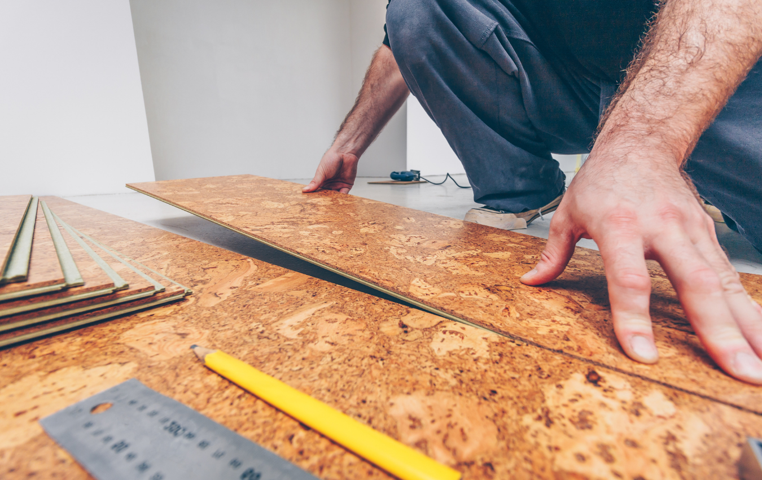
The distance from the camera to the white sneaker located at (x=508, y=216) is 33.9 inches.
